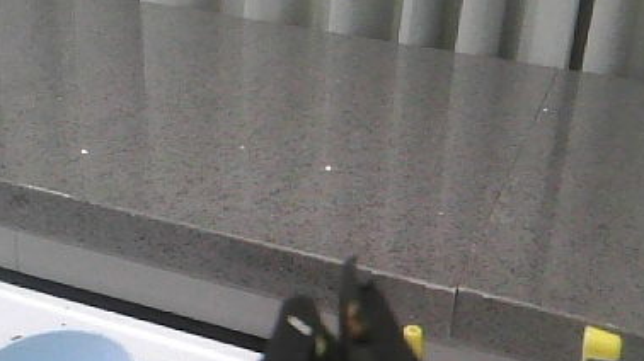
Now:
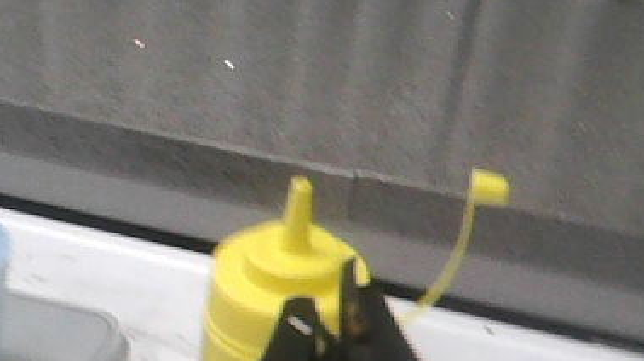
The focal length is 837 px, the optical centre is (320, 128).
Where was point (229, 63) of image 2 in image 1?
[328, 168]
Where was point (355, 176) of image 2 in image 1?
[456, 290]
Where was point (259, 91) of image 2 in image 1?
[359, 197]
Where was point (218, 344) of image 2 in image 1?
out of view
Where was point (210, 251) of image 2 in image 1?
hidden
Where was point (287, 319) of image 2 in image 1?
on the gripper
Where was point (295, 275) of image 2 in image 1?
out of view
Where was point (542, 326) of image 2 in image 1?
out of view
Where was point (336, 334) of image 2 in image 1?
on the gripper
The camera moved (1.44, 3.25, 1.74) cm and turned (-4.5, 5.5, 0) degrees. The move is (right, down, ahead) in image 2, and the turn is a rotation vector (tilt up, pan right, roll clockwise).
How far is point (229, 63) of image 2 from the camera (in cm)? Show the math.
Match in image 1: (328, 168)
Lens distortion: small
Without the rotation = (328, 168) rotated by (4.5, -5.5, 0) degrees = (247, 102)
Disparity in y = 102 - 63 = 39 px
Pixels from centre = 102 - 128 = -26 px
Depth = (focal length · move down - pixels from centre · move ahead) / disparity = (837 · 3.25 - (-26) · 1.74) / 39 = (2720.25 - (-45.24)) / 39 = 2765.49 / 39 = 70.9 cm
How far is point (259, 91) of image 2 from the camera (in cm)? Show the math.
Match in image 1: (359, 197)
Lens distortion: small
Without the rotation = (359, 197) rotated by (4.5, -5.5, 0) degrees = (279, 131)
Disparity in y = 131 - 91 = 40 px
Pixels from centre = 131 - 128 = 3 px
Depth = (focal length · move down - pixels from centre · move ahead) / disparity = (837 · 3.25 - 3 · 1.74) / 40 = (2720.25 - 5.22) / 40 = 2715.03 / 40 = 67.9 cm
